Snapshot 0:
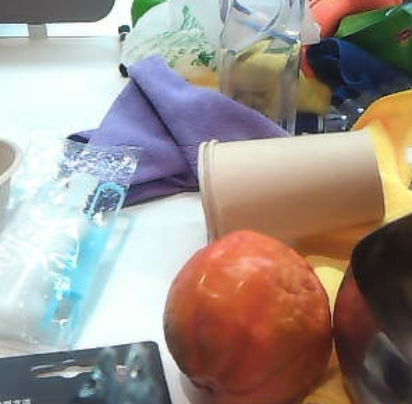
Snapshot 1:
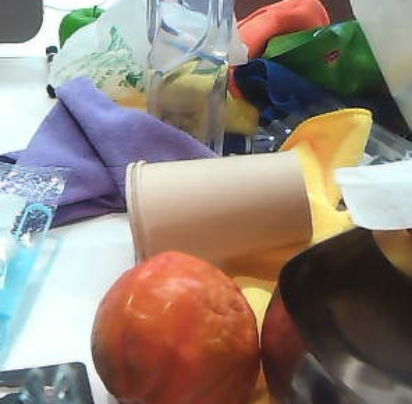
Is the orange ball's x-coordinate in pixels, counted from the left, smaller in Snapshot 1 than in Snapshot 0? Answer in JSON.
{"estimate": "yes"}
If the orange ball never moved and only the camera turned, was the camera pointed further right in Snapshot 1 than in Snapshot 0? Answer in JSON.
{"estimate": "yes"}
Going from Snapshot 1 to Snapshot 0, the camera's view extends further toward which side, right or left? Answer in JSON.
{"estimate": "left"}
